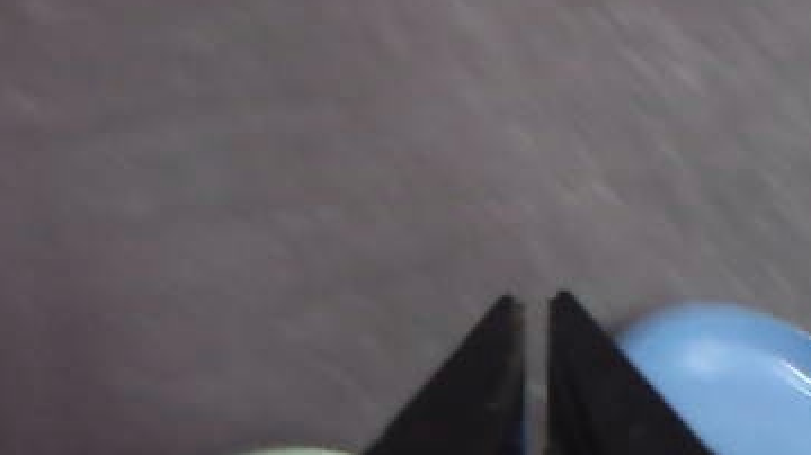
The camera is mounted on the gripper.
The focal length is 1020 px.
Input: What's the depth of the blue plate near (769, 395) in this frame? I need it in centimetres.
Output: It's about 51.6 cm away.
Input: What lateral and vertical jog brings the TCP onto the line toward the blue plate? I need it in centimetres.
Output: Jog 11.6 cm right and 25.8 cm down.
